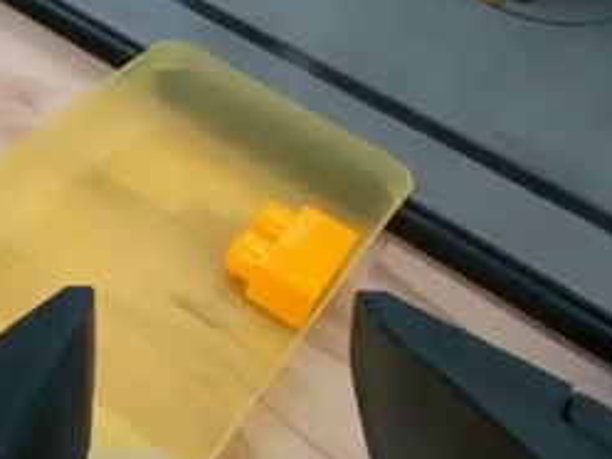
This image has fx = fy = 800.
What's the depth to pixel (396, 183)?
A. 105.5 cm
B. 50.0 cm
B

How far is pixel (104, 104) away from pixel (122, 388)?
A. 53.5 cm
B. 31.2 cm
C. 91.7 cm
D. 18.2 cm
D

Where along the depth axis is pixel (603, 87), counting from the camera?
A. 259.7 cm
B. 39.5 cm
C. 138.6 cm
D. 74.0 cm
A

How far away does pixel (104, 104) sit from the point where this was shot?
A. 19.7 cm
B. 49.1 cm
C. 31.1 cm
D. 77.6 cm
B

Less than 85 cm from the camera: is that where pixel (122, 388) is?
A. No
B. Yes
B

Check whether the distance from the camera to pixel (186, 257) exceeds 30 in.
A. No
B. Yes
A

